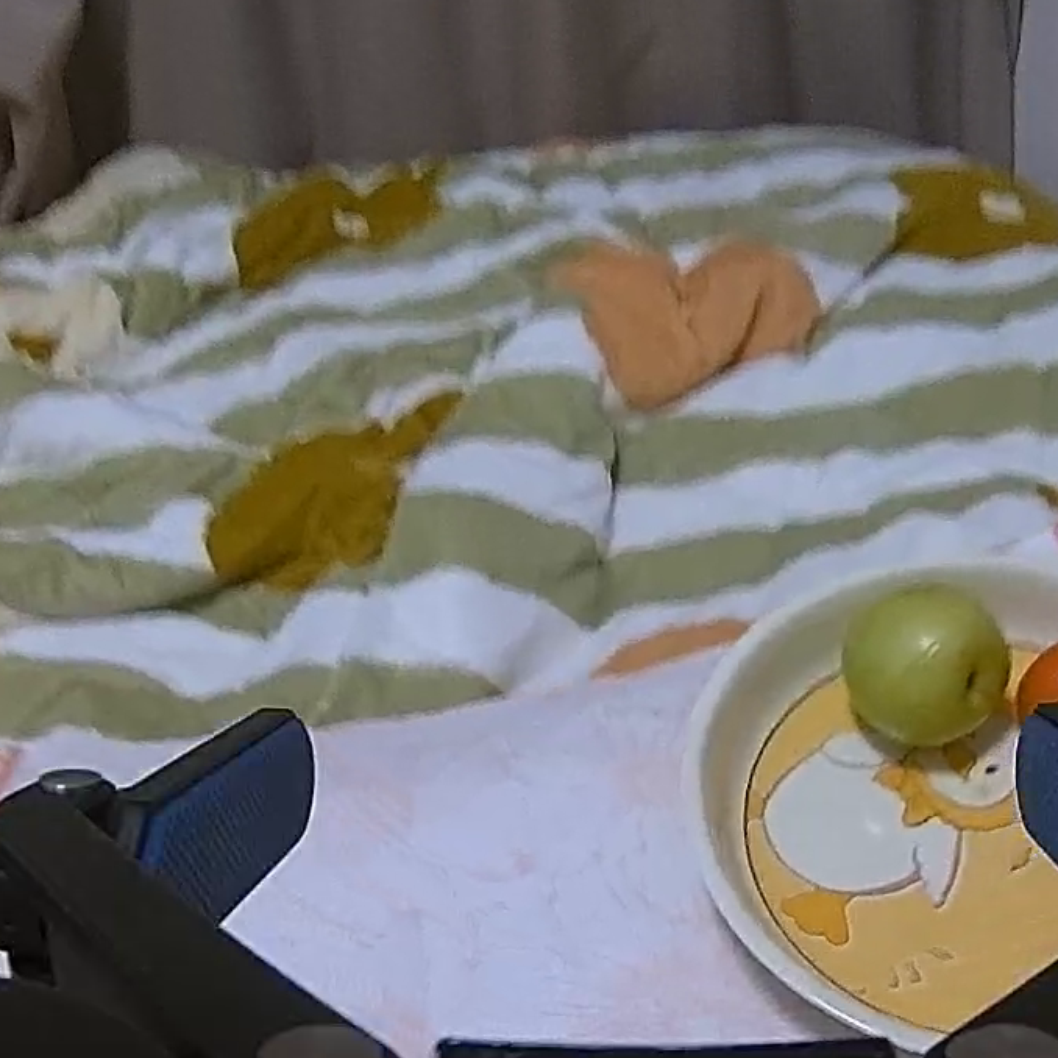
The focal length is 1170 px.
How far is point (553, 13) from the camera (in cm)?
133.1
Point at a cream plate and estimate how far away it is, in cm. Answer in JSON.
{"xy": [876, 879], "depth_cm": 34.1}
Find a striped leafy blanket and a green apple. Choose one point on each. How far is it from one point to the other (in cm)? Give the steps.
Striped leafy blanket: pixel (191, 448), depth: about 82.7 cm
Green apple: pixel (927, 660), depth: about 36.2 cm
Gap across the image: about 44.5 cm
Depth gap = 82.7 - 36.2 = 46.5 cm
Total distance = sqrt(gap across the image^2 + depth gap^2) = sqrt(44.5^2 + 46.5^2) = 64.4 cm
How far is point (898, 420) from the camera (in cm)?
86.3
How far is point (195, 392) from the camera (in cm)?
91.8
